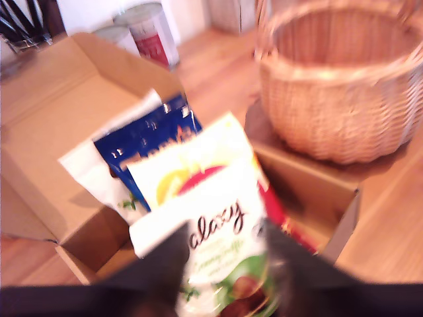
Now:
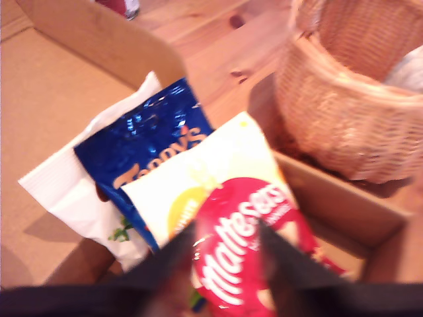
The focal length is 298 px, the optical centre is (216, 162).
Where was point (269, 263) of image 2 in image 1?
on the gripper
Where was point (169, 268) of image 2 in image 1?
on the gripper
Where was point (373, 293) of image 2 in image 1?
on the gripper
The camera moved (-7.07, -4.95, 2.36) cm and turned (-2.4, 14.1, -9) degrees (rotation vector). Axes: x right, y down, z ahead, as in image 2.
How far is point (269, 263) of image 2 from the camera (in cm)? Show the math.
Same point in image 1: it moves with the camera, so can't triangulate
Depth by eye ≈ 10.2 cm
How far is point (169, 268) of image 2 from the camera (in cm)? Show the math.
Same point in image 1: it moves with the camera, so can't triangulate
Depth by eye ≈ 8.8 cm
